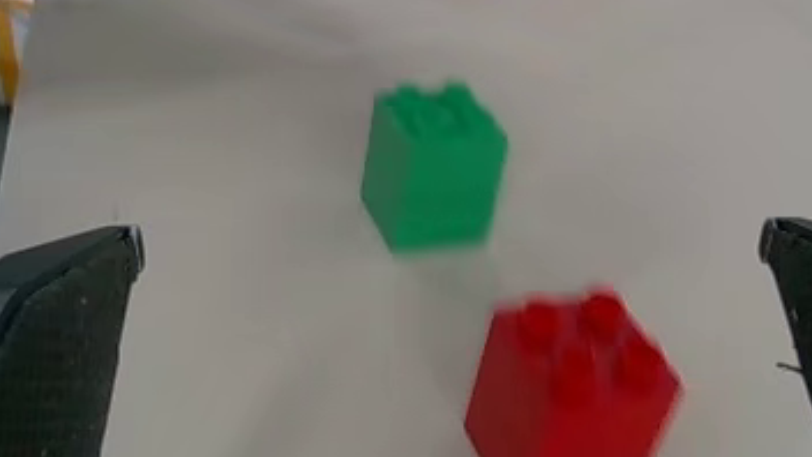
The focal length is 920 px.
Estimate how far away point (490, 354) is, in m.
0.208
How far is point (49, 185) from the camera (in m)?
0.286
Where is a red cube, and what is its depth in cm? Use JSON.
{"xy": [575, 398], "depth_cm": 18.7}
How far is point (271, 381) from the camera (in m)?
0.227
